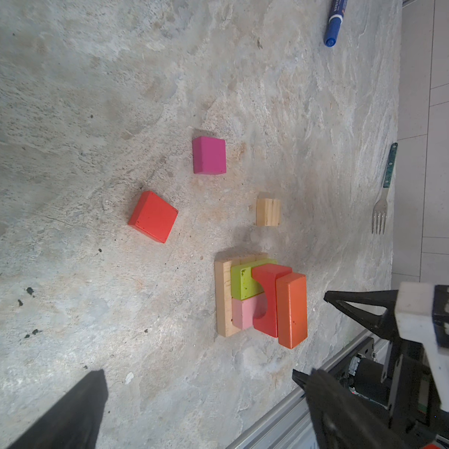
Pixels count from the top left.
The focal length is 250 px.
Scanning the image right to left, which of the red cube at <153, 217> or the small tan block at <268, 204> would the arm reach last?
the red cube
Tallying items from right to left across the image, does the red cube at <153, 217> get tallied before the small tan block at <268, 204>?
no
